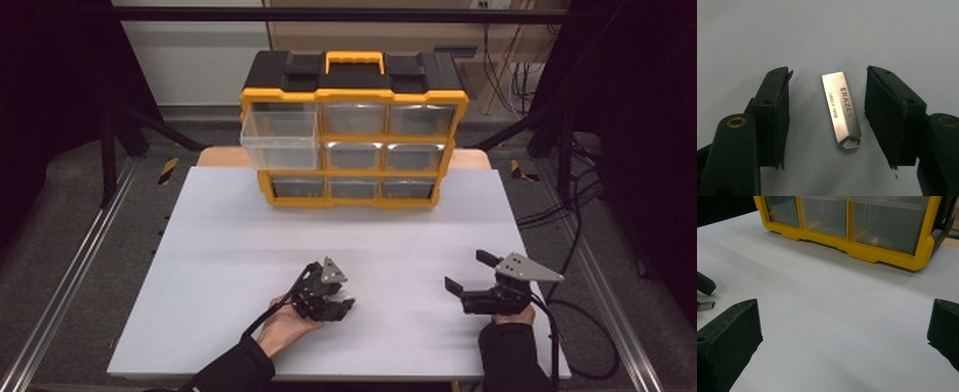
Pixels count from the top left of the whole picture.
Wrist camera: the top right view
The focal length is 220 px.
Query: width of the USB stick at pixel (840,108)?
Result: 12 millimetres
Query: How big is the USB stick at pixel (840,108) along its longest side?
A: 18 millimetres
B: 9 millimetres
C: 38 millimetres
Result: C
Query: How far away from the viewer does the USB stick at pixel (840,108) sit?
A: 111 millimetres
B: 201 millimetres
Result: A
